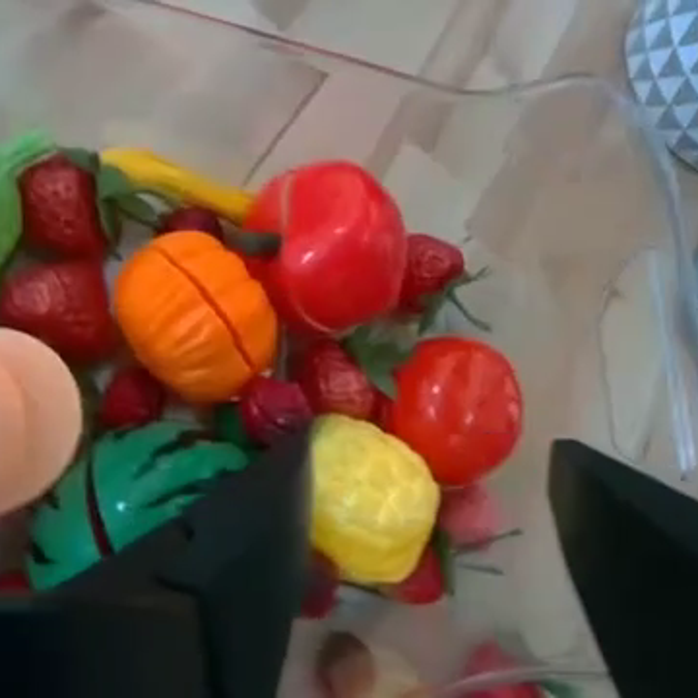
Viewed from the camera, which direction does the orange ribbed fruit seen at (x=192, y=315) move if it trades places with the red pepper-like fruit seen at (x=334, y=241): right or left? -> right
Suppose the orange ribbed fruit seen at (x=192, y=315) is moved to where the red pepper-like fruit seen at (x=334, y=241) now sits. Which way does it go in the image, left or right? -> right
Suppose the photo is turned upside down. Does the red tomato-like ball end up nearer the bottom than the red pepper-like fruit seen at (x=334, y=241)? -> no
